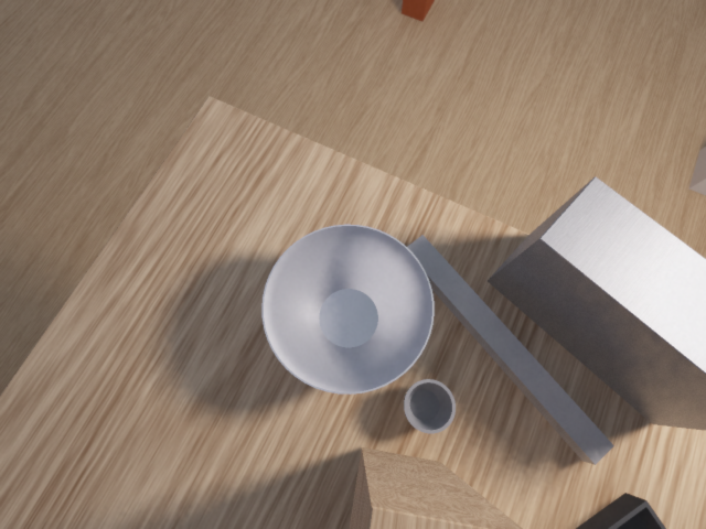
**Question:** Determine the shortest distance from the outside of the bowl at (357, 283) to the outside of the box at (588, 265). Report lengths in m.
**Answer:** 0.083m

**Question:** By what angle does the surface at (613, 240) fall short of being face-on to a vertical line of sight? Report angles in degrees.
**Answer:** 0 deg

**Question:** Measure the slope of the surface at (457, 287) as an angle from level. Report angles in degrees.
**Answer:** 0 deg

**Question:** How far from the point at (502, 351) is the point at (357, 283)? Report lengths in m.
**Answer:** 0.167m

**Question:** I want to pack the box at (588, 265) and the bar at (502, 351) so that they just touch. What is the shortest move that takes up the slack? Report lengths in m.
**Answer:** 0.028m

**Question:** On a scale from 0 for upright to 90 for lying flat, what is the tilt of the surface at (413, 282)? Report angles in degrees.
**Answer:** 25 deg

